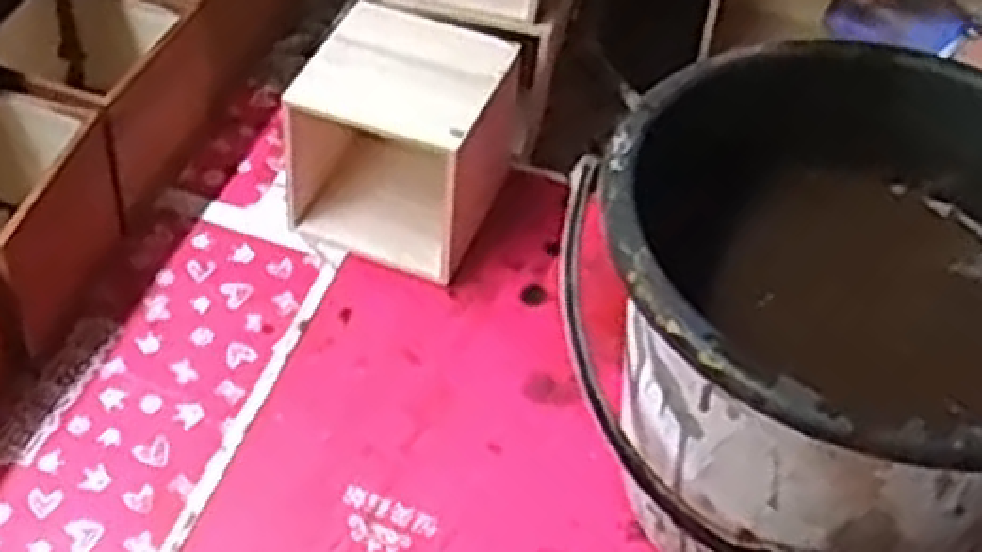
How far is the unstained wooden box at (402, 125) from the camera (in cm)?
90.2
